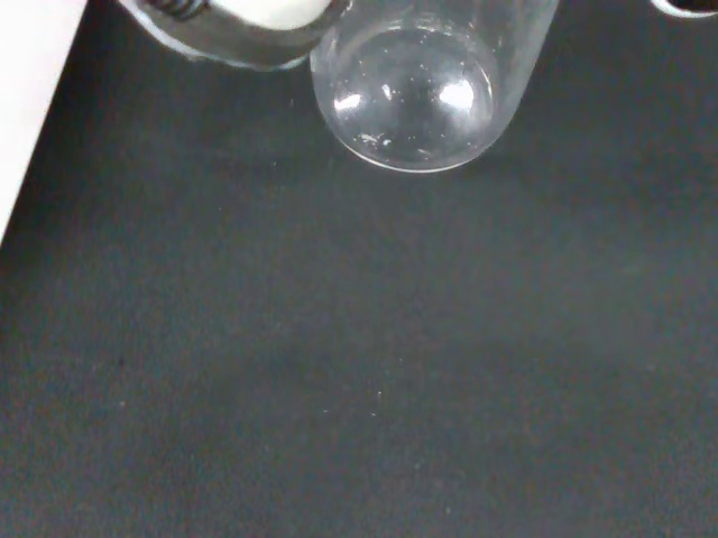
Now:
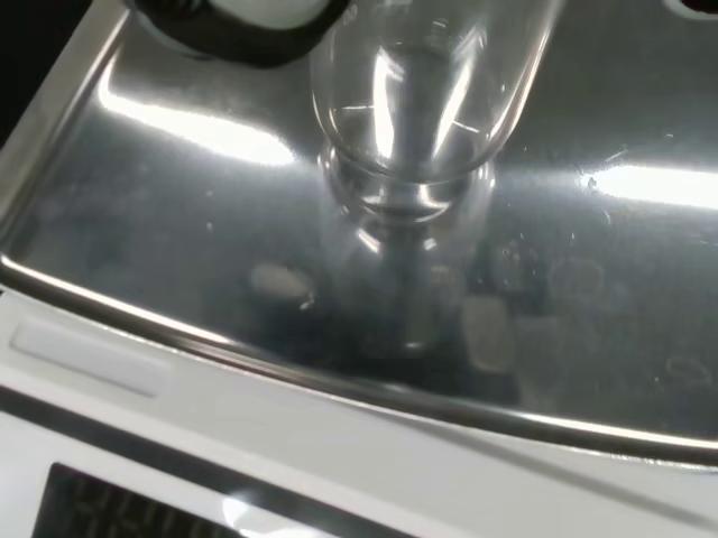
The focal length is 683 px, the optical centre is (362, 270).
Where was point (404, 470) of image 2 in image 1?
out of view
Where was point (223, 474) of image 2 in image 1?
out of view
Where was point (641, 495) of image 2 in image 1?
out of view
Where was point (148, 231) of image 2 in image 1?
out of view
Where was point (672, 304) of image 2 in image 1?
out of view
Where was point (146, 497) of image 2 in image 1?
out of view
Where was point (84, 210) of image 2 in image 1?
out of view
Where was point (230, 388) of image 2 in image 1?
out of view
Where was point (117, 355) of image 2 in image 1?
out of view
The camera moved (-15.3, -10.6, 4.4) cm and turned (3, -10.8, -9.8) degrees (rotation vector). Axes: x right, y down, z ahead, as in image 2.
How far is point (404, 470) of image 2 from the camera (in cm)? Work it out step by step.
Same point in image 1: out of view, so can't triangulate
Depth by eye ≈ 16.3 cm
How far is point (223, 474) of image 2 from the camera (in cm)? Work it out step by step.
Same point in image 1: out of view, so can't triangulate
Depth by eye ≈ 16.2 cm
